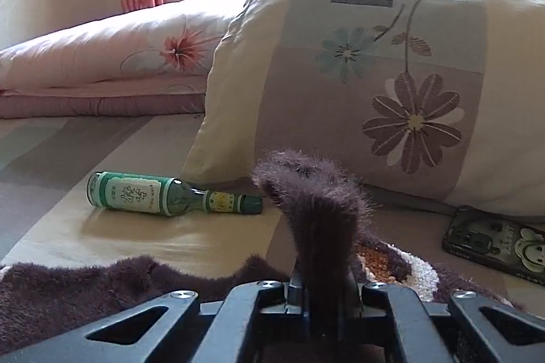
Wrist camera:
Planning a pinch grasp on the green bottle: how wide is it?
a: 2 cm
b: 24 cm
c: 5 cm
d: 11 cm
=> c
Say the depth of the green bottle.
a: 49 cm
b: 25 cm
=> a
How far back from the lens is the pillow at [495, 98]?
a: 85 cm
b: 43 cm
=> b
